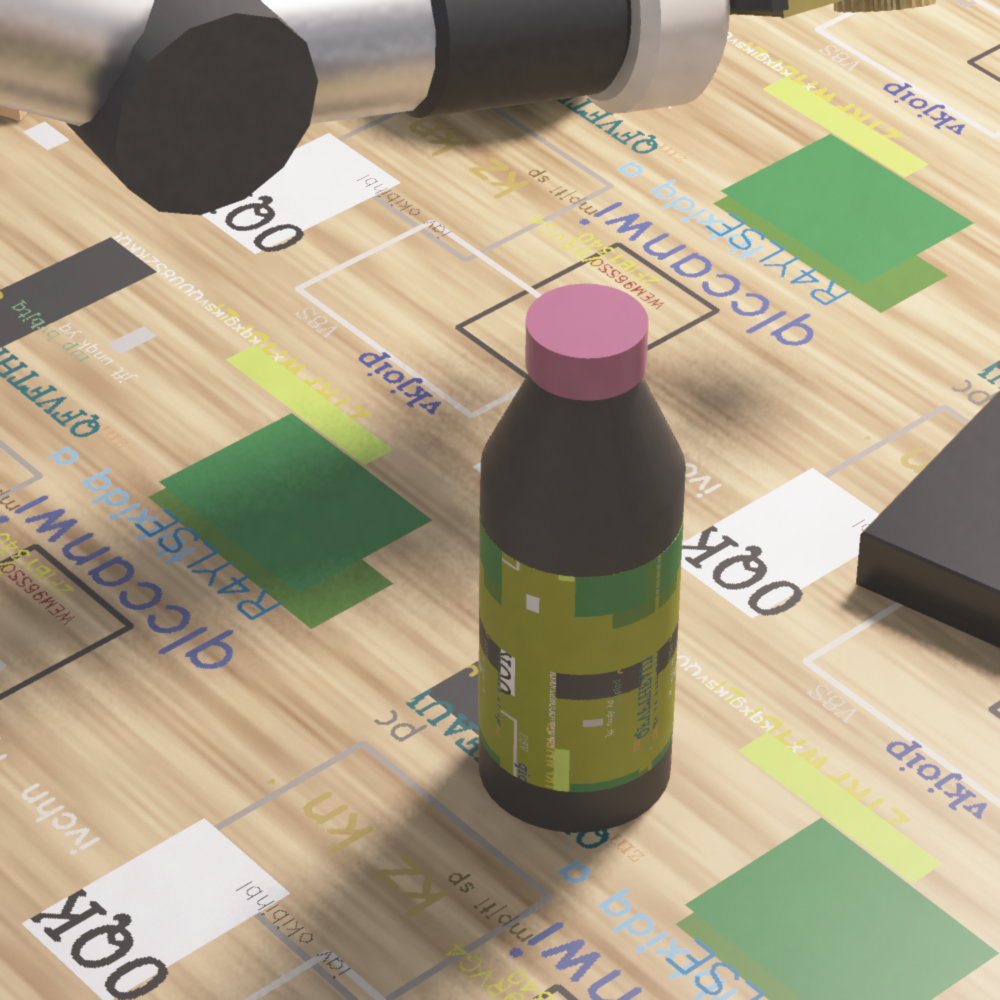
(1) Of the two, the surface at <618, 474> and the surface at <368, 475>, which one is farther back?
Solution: surface at <368, 475>
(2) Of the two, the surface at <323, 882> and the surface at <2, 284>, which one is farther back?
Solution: surface at <2, 284>
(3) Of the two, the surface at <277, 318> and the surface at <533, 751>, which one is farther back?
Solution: surface at <277, 318>
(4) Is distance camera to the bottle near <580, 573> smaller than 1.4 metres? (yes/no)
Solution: yes
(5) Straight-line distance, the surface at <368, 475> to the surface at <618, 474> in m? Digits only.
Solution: 0.194
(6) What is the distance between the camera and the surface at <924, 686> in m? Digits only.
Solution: 1.093
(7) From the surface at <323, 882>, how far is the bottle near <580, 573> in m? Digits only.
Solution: 0.113
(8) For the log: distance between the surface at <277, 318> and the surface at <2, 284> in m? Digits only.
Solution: 0.087
